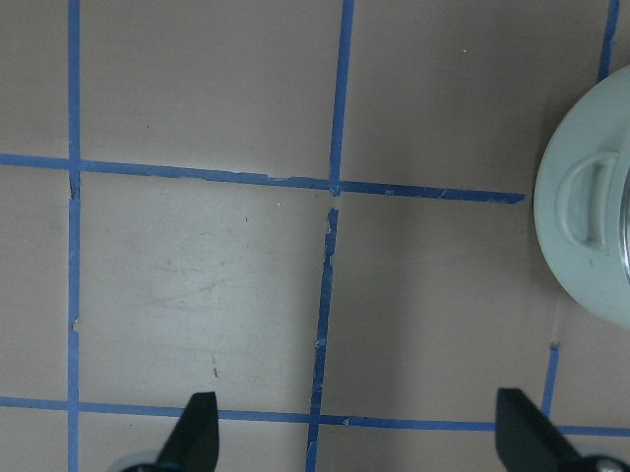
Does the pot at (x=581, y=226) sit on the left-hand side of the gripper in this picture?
no

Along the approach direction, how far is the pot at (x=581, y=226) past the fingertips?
Looks like 7.2 inches.

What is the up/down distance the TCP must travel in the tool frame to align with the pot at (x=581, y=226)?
Around 1.8 inches up, I think.

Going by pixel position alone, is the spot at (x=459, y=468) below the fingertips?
Yes.

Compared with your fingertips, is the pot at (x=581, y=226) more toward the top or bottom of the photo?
The pot at (x=581, y=226) is closer to the top edge than the fingertips.

